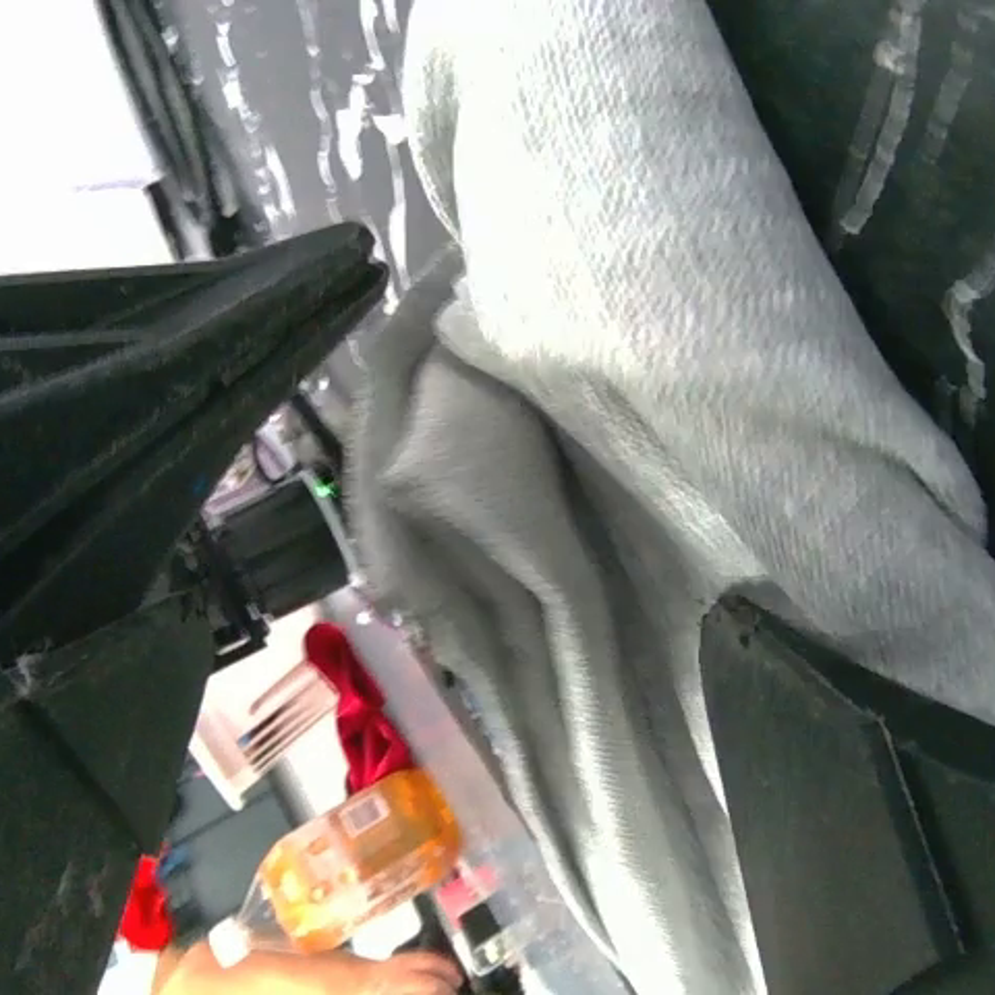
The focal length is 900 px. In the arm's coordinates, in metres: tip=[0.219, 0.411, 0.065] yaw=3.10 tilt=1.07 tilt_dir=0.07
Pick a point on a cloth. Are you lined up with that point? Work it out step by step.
Cloth: pixel (647, 436)
Spot straight below the gripper: (685, 495)
Offset right in the image ≈ 0.011 m, ignoring height (the point only appears left of the landing spot because of the viewpoint)
Offset up in the image ≈ 0.044 m
Image right, in the arm's axes = (cos(yaw), sin(yaw)) = (cos(3.10), sin(3.10)) = (-0.999, 0.042)
Image up, in the arm's axes = (-sin(yaw), cos(yaw)) = (-0.042, -0.999)
Move = offset right · image right + offset up · image up = 0.011 · (-0.999, 0.042) + 0.044 · (-0.042, -0.999) = (-0.013, -0.043) m
Goal = tip + move = (0.219, 0.411) + (-0.013, -0.043) = (0.206, 0.368) m
Distance to move = √((-0.013)² + (-0.043)²) = 0.045 m
Lined up (within 0.02 m)? 0.045 ≥ 0.02, so no
